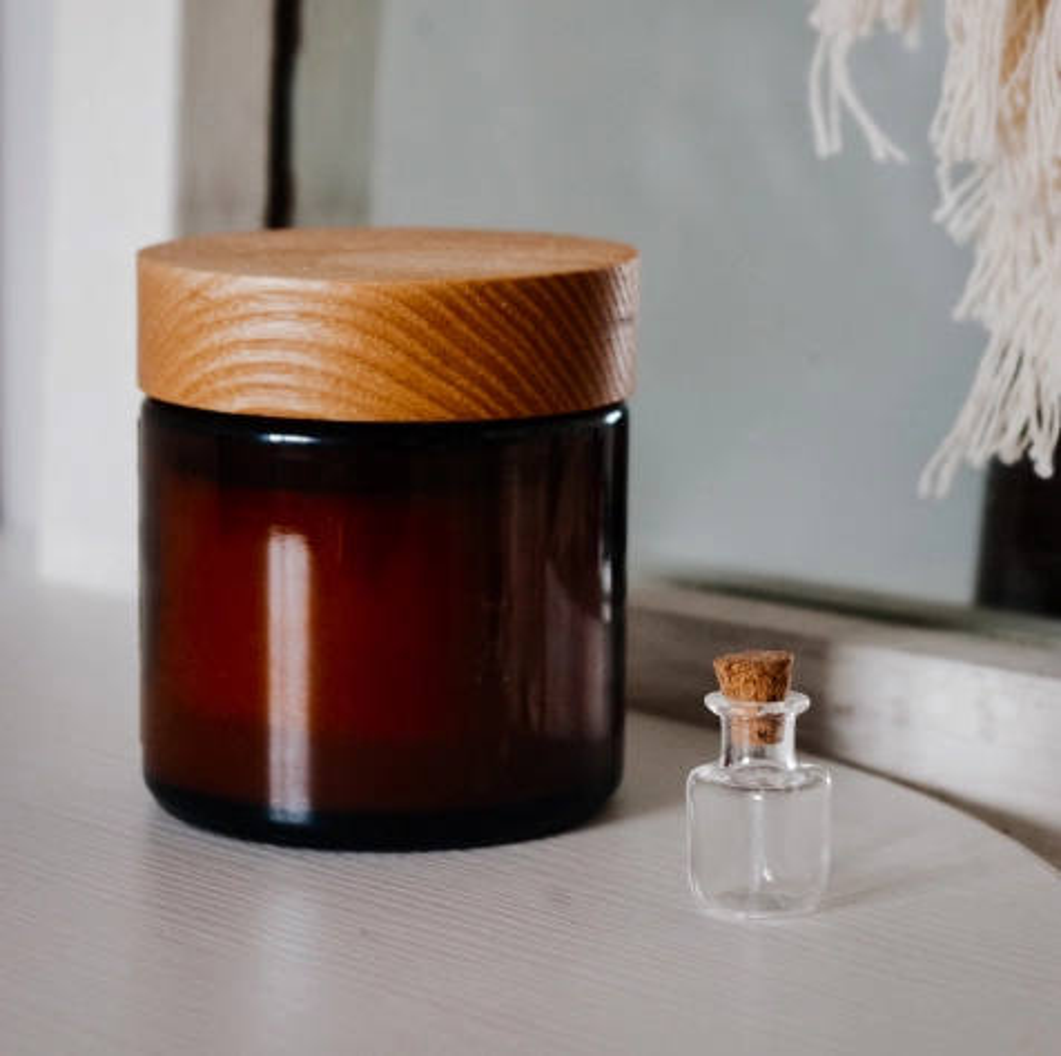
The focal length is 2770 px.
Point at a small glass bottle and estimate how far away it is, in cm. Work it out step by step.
Position in the image: (758, 814)
Edges: (758, 916), (790, 662)
Apparent size = sqrt((790 - 758)^2 + (916 - 662)^2) = 256 px
Actual size ≈ 3.6 cm
Distance = focal length * actual size / apparent size = 2770 * 3.6 / 256 = 39.0 cm
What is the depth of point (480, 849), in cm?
41.6
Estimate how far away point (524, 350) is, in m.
0.40
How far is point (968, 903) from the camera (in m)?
0.40
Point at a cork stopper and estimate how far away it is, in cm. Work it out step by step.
Position in the image: (756, 691)
Edges: (754, 651), (758, 742)
Apparent size = sqrt((758 - 754)^2 + (742 - 651)^2) = 91 px
Actual size ≈ 1.3 cm
Distance = focal length * actual size / apparent size = 2770 * 1.3 / 91 = 39.6 cm
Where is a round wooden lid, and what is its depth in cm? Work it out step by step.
Position in the image: (388, 326)
Edges: (143, 321), (634, 326)
Apparent size = sqrt((634 - 143)^2 + (326 - 321)^2) = 491 px
Actual size ≈ 7.0 cm
Distance = focal length * actual size / apparent size = 2770 * 7.0 / 491 = 39.5 cm
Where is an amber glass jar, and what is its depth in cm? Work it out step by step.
Position in the image: (382, 533)
Edges: (377, 845), (391, 235)
Apparent size = sqrt((391 - 377)^2 + (845 - 235)^2) = 610 px
Actual size ≈ 8.9 cm
Distance = focal length * actual size / apparent size = 2770 * 8.9 / 610 = 40.4 cm
